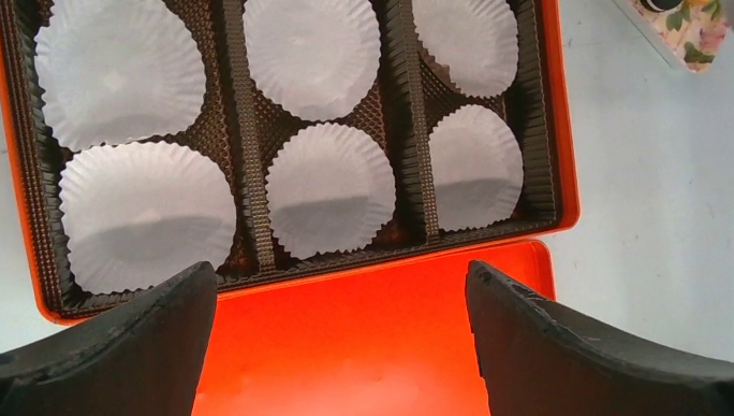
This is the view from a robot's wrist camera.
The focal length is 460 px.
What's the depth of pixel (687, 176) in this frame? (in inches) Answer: 17.6
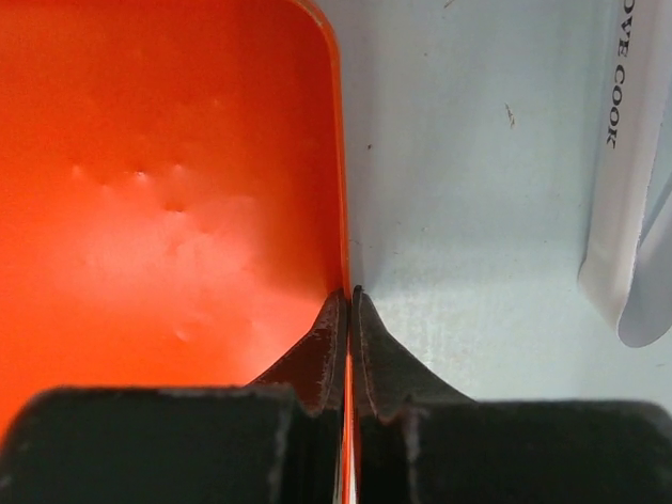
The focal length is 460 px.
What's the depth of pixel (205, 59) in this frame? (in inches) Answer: 4.6
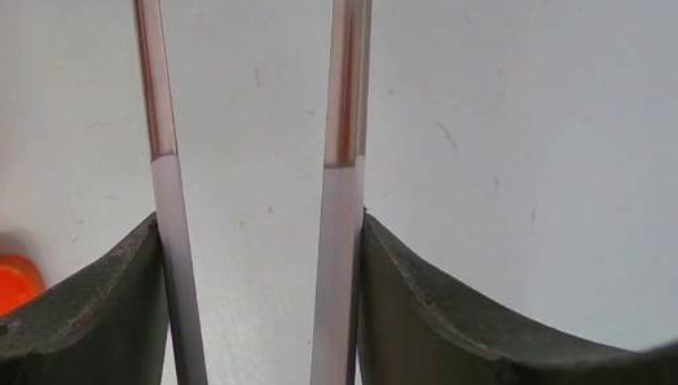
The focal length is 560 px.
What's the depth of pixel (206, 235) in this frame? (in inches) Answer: 10.8
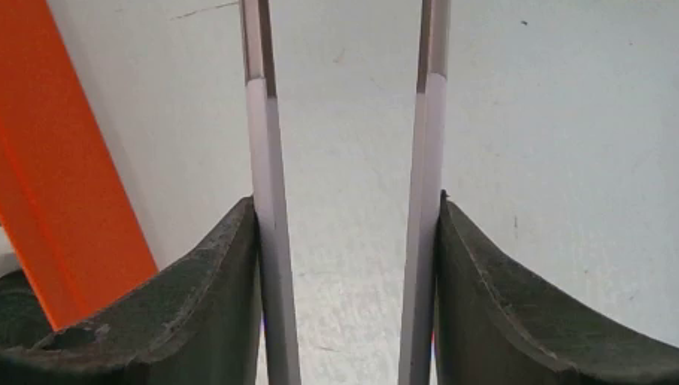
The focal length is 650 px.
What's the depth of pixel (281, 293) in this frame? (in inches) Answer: 5.1
